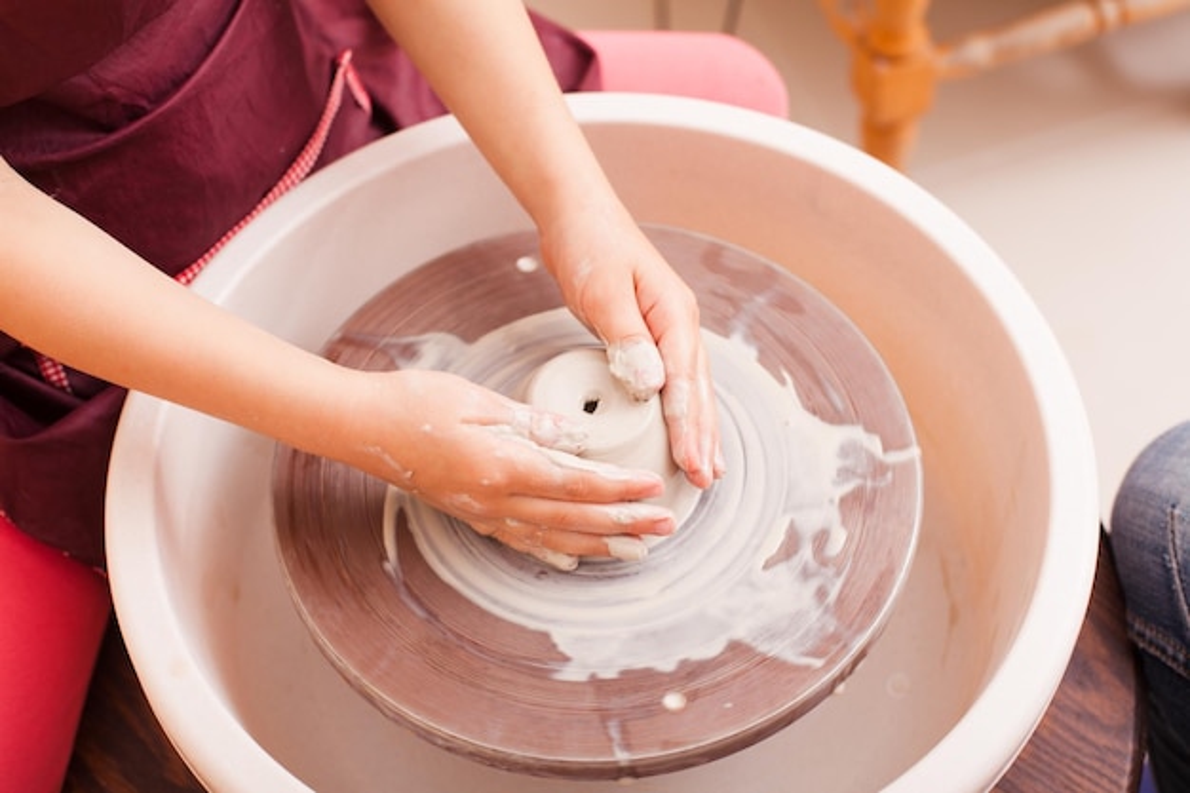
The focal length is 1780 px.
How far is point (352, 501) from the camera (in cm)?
82.3
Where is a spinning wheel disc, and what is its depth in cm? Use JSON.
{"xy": [616, 622], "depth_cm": 78.2}
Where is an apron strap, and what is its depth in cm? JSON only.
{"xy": [270, 198], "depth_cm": 90.4}
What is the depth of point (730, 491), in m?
0.82
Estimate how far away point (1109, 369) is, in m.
1.31
